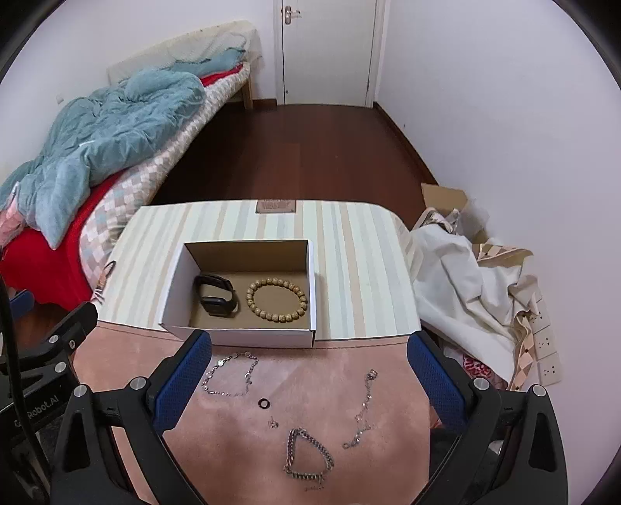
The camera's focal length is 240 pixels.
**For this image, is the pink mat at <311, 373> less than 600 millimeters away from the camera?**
yes

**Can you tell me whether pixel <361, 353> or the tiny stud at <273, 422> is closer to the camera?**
the tiny stud at <273, 422>

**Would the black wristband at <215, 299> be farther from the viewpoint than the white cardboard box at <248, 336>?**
yes

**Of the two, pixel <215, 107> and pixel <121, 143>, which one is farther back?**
pixel <215, 107>

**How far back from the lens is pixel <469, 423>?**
around 46 millimeters

